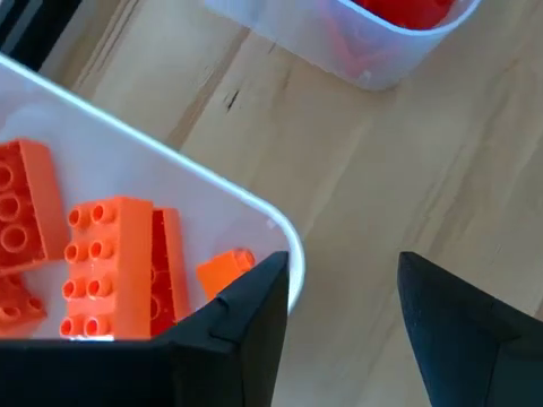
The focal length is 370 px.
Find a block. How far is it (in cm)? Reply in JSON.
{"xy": [15, 198], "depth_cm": 18.3}
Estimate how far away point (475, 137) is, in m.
0.21
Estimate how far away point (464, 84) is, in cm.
21.0
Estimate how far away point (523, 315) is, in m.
0.07
